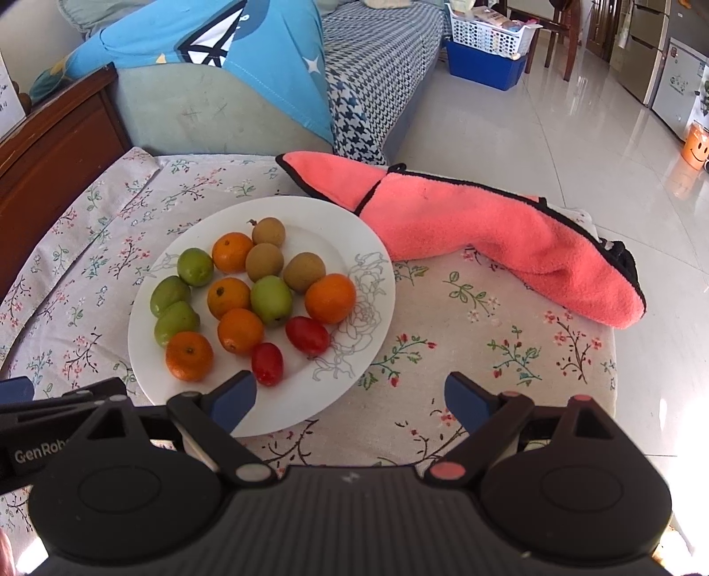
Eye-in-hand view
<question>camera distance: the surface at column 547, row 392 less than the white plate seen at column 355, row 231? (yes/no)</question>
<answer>yes</answer>
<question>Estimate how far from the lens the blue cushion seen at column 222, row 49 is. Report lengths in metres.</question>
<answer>around 0.255 m</answer>
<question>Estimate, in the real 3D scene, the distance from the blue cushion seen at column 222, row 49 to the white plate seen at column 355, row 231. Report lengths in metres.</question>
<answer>around 0.253 m</answer>
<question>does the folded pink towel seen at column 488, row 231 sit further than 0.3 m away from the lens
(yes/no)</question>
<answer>no</answer>
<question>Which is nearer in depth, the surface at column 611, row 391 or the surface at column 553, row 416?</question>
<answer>the surface at column 553, row 416</answer>
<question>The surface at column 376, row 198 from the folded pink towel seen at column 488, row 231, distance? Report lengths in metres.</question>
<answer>around 0.095 m</answer>
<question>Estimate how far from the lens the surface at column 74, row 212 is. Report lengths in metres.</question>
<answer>around 0.295 m</answer>
